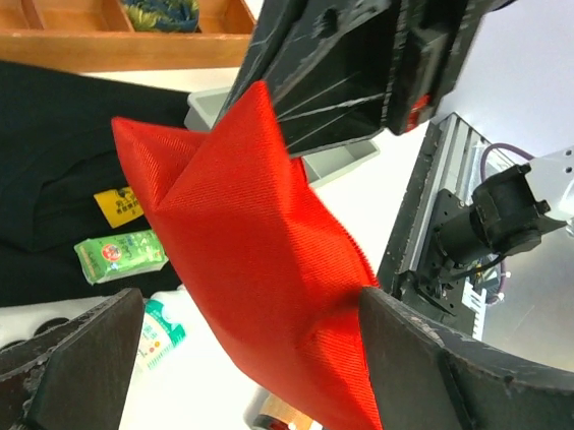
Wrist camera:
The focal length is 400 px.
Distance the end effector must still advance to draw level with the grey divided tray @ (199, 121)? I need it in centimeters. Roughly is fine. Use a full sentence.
The approach-axis offset between the TCP and the grey divided tray @ (199, 121) is 26 centimeters.
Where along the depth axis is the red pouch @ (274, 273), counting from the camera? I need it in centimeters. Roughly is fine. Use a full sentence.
From where the picture was taken, the red pouch @ (274, 273) is about 14 centimeters away.
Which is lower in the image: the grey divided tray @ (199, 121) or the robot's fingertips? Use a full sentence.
In the image, the robot's fingertips appear lower than the grey divided tray @ (199, 121).
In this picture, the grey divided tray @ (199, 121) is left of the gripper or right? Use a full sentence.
In this image, the grey divided tray @ (199, 121) sits on the gripper's left.
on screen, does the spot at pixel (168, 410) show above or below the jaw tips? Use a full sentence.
The spot at pixel (168, 410) appears below the jaw tips in the photo.
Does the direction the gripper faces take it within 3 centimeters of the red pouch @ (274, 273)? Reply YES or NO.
YES
